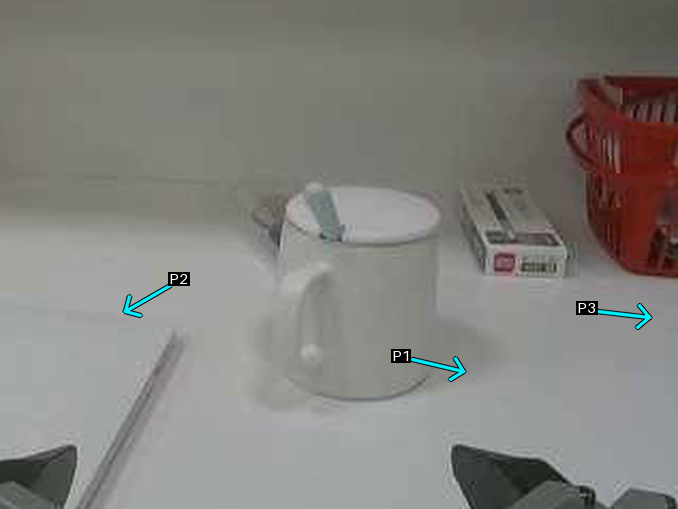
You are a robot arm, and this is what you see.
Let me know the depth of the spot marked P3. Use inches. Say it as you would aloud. twenty-three inches
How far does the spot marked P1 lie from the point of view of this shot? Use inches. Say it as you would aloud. twenty inches
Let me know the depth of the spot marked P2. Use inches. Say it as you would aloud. twenty-two inches
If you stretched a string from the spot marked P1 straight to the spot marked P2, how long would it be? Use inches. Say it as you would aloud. nine inches
